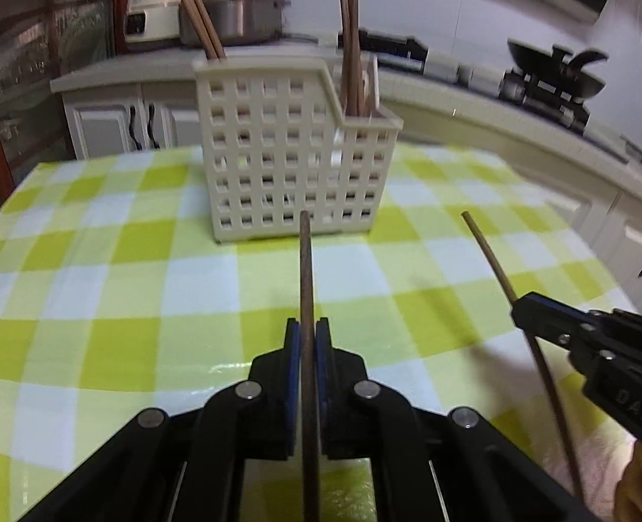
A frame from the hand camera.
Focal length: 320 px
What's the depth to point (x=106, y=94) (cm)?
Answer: 60.6 cm
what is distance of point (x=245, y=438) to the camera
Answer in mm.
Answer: 67 mm
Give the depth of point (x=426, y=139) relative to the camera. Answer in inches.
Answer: 20.9 in
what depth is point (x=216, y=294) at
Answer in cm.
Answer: 22.1 cm
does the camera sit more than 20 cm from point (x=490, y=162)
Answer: Yep
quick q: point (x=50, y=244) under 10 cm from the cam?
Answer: Nope
